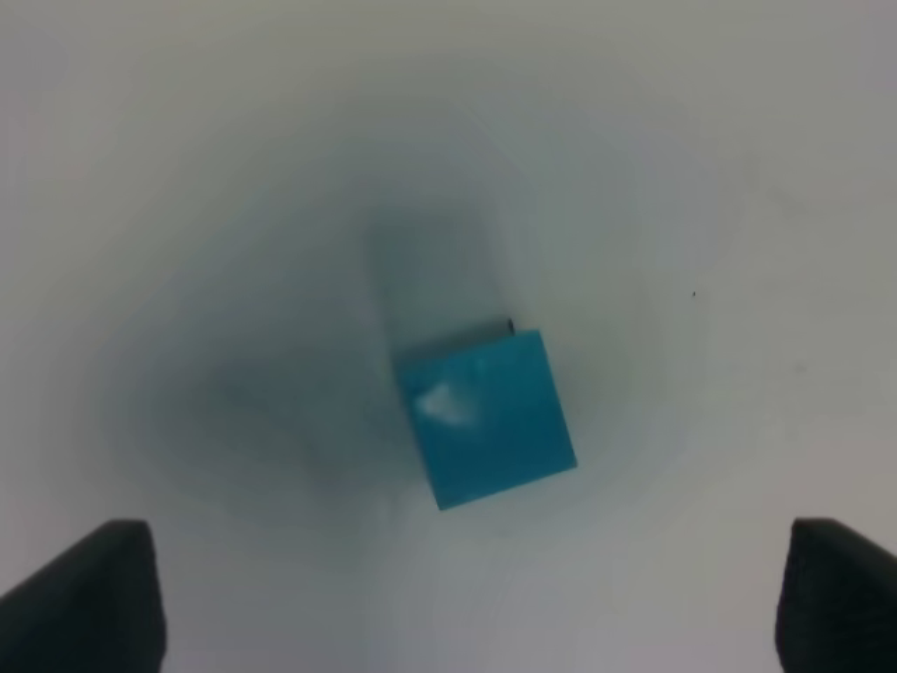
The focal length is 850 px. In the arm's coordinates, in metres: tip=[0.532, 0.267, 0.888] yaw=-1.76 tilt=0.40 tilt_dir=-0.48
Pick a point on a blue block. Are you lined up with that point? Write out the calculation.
Blue block: pixel (484, 405)
Spot straight below the gripper: (420, 444)
Gap right in the picture ≈ 0.017 m
Gap up in the picture ≈ 0.010 m
Picture right, in the arm's axes = (cos(yaw), sin(yaw)) = (cos(-1.76), sin(-1.76)) = (-0.188, -0.982)
Picture up, in the arm's axes = (-sin(yaw), cos(yaw)) = (0.982, -0.188)
Move = gap right · picture right + gap up · picture up = 0.017 · (-0.188, -0.982) + 0.010 · (0.982, -0.188) = (0.007, -0.019) m
Target = tip + move = (0.532, 0.267) + (0.007, -0.019) = (0.539, 0.248) m
Length of the move = √(0.007² + (-0.019)²) = 0.02025 m
Lined up (within 0.02 m)? 0.02025 ≥ 0.02, so no
